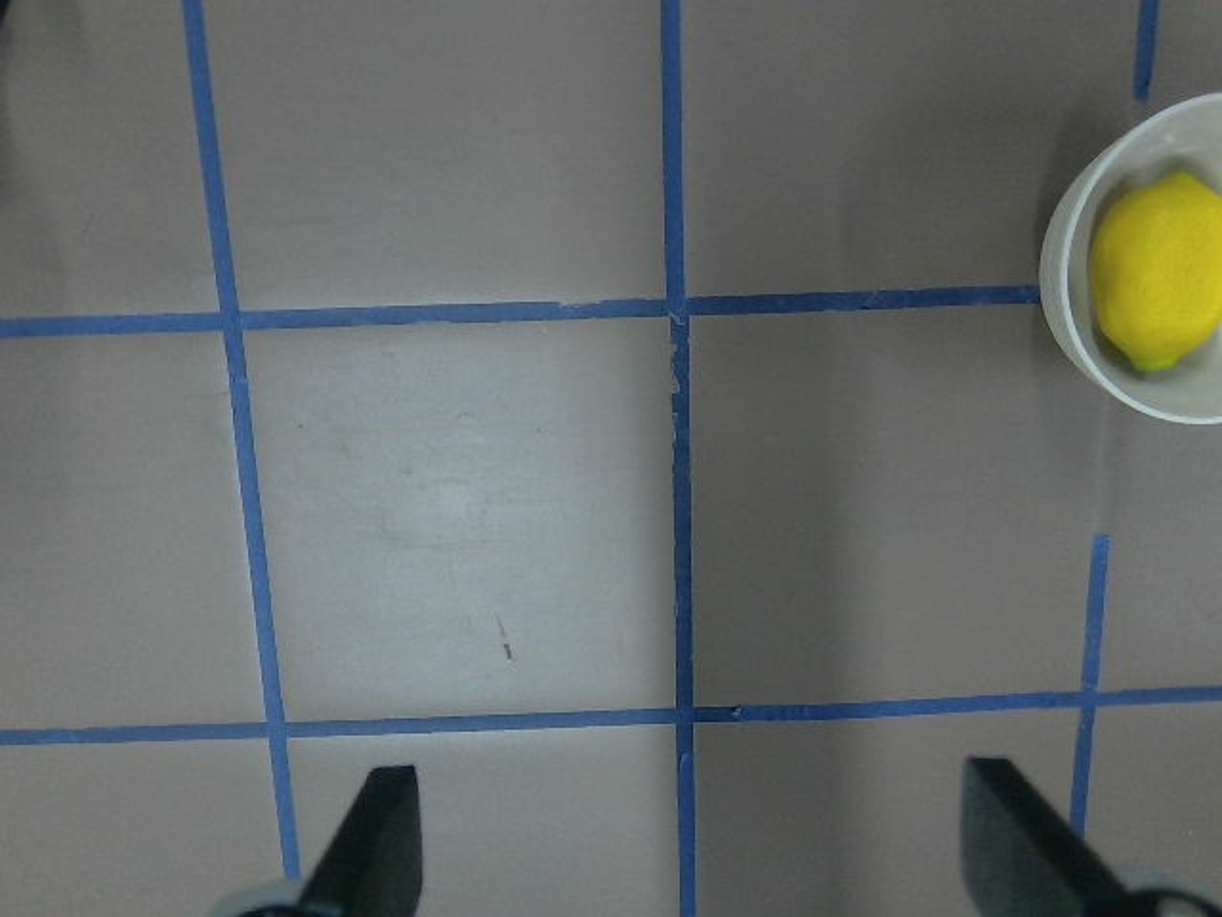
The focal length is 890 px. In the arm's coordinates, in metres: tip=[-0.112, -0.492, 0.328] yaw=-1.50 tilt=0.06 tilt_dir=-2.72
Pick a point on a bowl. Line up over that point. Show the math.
Bowl: at (1180, 138)
Spot straight below the gripper: (630, 464)
Error right in the image ≈ 0.275 m
Error up in the image ≈ 0.163 m
Image right, in the arm's axes = (cos(yaw), sin(yaw)) = (cos(-1.50), sin(-1.50)) = (0.071, -0.997)
Image up, in the arm's axes = (-sin(yaw), cos(yaw)) = (0.997, 0.071)
Move = error right × image right + error up × image up = 0.275 × (0.071, -0.997) + 0.163 × (0.997, 0.071) = (0.182, -0.263) m
Target = tip + move = (-0.112, -0.492) + (0.182, -0.263) = (0.070, -0.755) m
Length of the move = √(0.182² + (-0.263)²) = 0.320 m
Lined up already (within 0.02 m)? 0.320 ≥ 0.02, so no
